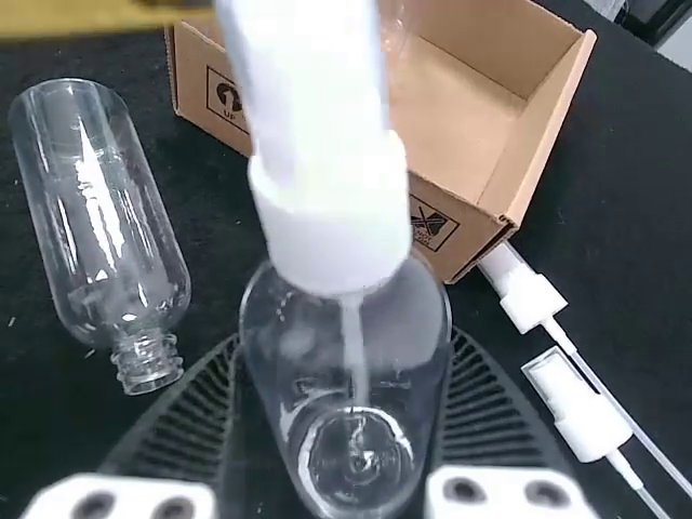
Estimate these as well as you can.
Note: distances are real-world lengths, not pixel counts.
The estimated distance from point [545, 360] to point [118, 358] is 16.5 cm.
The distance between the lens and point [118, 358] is 15.2 cm.
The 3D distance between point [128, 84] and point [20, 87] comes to 4.3 cm.
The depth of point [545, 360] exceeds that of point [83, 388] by 4.1 cm.
